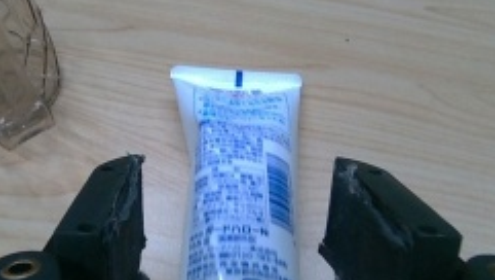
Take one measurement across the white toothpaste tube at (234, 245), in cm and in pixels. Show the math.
Physical size: about 3.4 cm
Edges: (185, 245), (294, 245)
Size in the image = 294 - 185 = 109 px
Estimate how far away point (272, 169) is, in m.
0.157
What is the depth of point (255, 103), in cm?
19.3
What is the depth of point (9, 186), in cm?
20.2
